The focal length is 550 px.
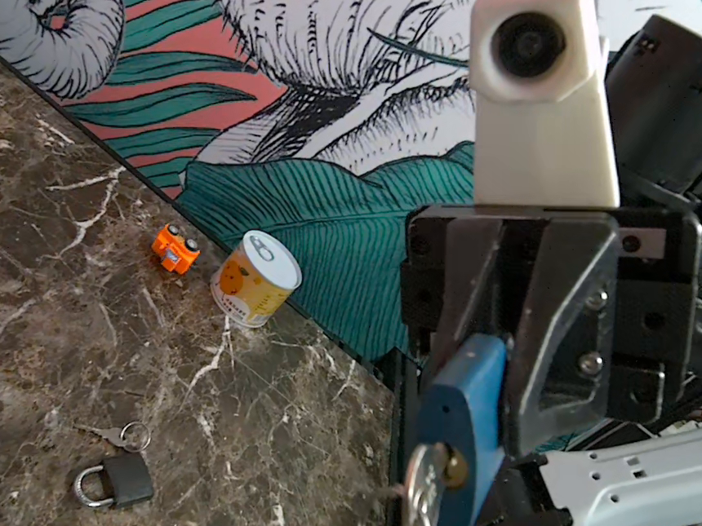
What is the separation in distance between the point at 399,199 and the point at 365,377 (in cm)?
20.7

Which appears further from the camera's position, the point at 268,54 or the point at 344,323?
the point at 344,323

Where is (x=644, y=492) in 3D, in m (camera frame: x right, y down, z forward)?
(0.210, 0.156, 0.412)

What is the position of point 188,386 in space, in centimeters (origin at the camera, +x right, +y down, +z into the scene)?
(-14.2, 10.0, 46.2)

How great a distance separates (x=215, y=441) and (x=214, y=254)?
232mm

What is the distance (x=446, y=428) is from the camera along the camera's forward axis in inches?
4.88

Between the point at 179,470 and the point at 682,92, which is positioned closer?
the point at 682,92

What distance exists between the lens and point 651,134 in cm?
24.5

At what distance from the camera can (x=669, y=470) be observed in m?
0.413

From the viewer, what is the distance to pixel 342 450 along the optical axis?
1.799 ft

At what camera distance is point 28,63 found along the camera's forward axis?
2.156 ft

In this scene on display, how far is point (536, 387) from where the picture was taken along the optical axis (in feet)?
0.474

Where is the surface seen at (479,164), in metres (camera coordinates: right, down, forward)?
(0.048, -0.035, 0.215)

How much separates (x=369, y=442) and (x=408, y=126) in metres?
0.334

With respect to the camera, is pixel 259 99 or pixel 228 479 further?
pixel 259 99

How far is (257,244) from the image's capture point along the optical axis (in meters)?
0.571

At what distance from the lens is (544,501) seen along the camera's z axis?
16.84 inches

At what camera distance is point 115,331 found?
0.445m

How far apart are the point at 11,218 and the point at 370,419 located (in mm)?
406

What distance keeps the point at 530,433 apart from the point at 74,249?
44.2 cm

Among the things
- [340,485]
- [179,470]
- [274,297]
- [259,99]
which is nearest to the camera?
[179,470]

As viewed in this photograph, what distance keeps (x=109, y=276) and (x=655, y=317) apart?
1.413 ft

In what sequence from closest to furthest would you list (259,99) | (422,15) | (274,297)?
(274,297)
(422,15)
(259,99)
